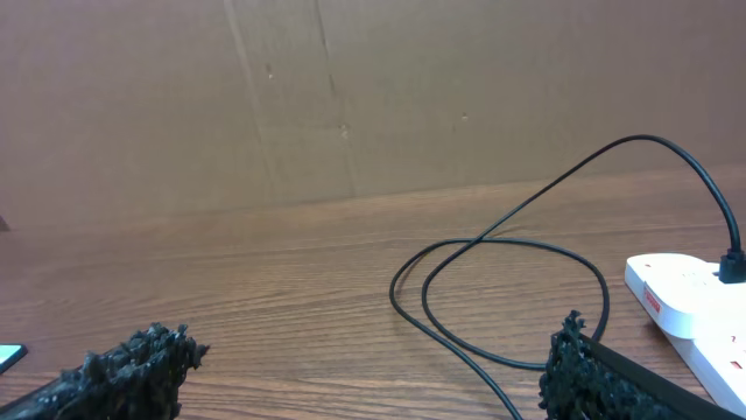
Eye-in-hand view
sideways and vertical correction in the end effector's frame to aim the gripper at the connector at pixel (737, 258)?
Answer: right: 24.2 cm, down: 6.2 cm
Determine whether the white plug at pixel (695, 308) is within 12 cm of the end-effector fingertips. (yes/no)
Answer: no
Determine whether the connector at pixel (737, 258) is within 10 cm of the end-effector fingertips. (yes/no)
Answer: no
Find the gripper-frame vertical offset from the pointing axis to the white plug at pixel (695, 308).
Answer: down: 9.3 cm
